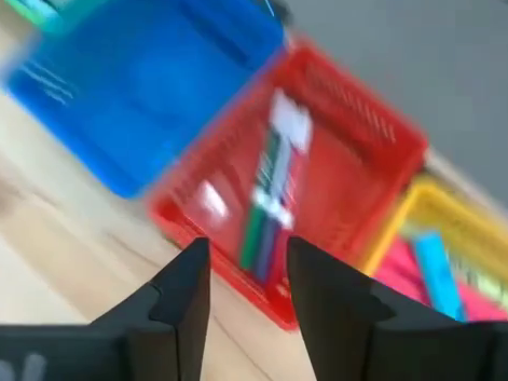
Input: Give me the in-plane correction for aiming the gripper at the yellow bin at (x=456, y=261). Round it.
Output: Right 0.16 m / down 0.08 m.
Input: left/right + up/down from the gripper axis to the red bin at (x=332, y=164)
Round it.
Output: Right 0.08 m / down 0.02 m.
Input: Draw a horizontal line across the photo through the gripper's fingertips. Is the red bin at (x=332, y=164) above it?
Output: Yes.
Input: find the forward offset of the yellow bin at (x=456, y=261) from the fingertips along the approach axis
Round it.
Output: About 0.12 m.
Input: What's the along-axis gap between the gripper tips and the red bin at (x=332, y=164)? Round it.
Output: About 0.17 m.
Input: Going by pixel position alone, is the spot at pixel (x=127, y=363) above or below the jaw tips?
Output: Below.
